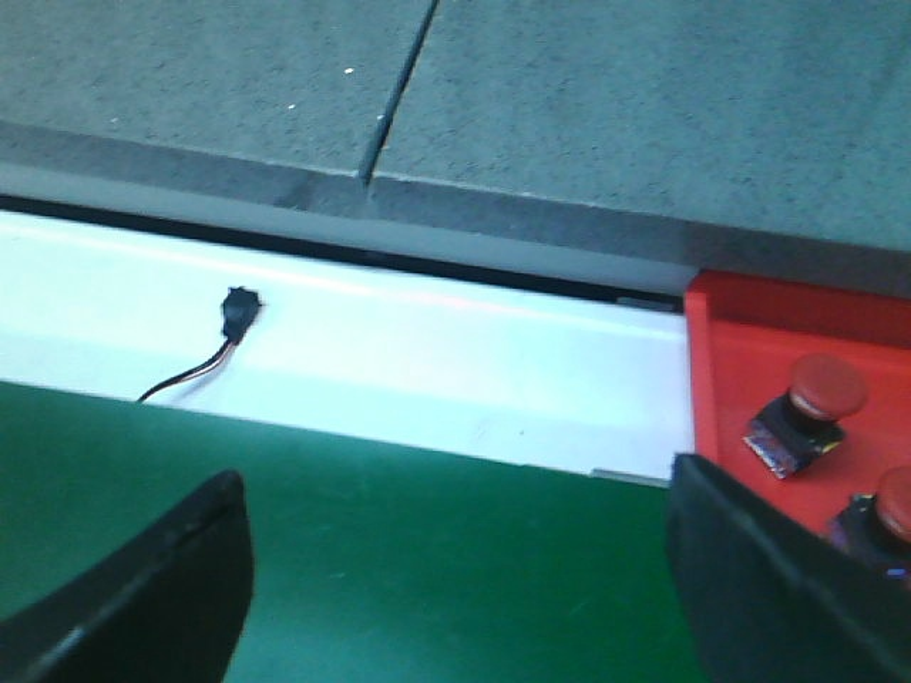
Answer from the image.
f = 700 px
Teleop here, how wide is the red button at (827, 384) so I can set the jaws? Roughly 3.7 centimeters.
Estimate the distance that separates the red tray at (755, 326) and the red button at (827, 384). It's about 11.7 centimeters.
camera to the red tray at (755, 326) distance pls It's roughly 48.0 centimeters from the lens.
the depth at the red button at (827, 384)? It's about 36.7 centimeters away.
